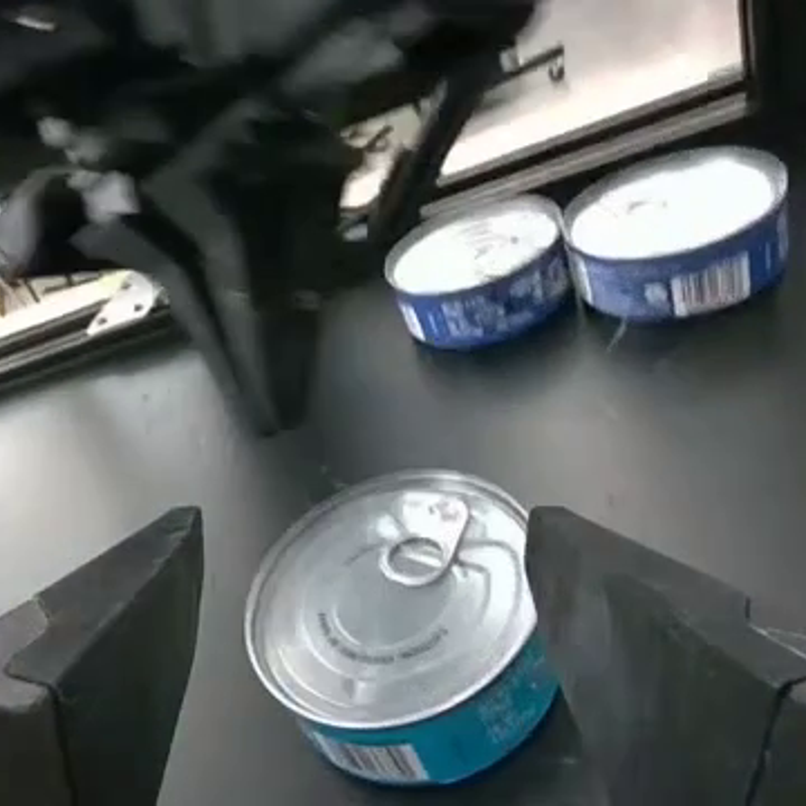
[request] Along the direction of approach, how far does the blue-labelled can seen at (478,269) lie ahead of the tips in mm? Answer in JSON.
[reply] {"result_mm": 235}
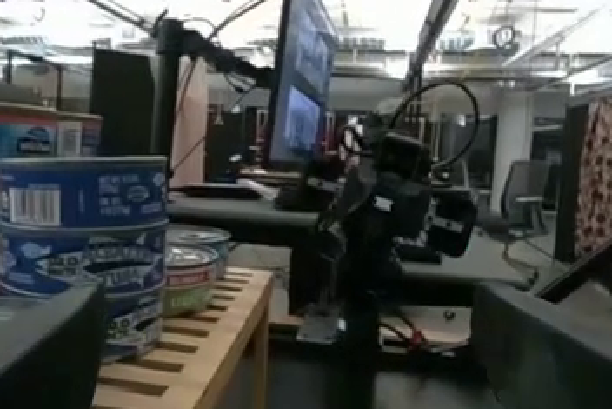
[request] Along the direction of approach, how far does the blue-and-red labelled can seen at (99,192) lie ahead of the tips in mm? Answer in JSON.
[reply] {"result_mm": 146}
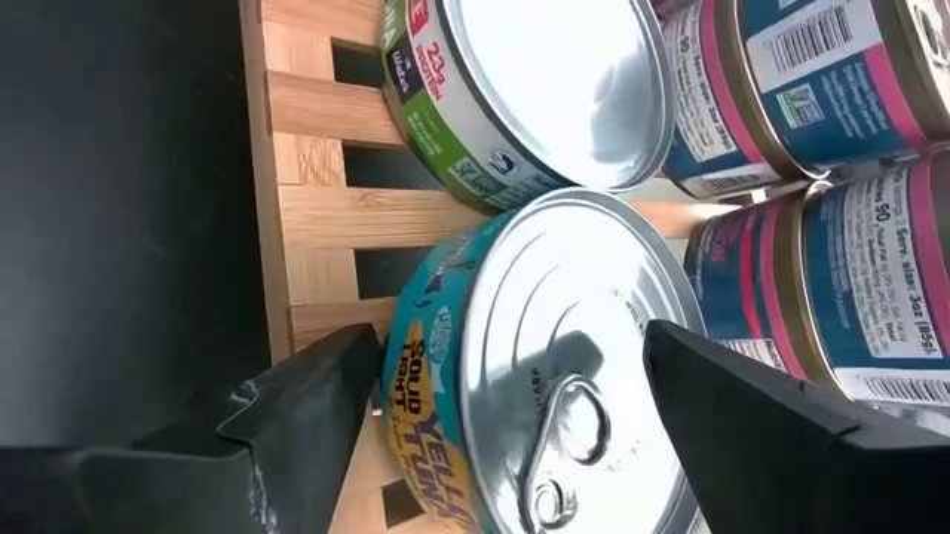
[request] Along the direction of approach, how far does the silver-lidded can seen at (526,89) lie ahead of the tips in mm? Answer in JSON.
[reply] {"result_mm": 21}
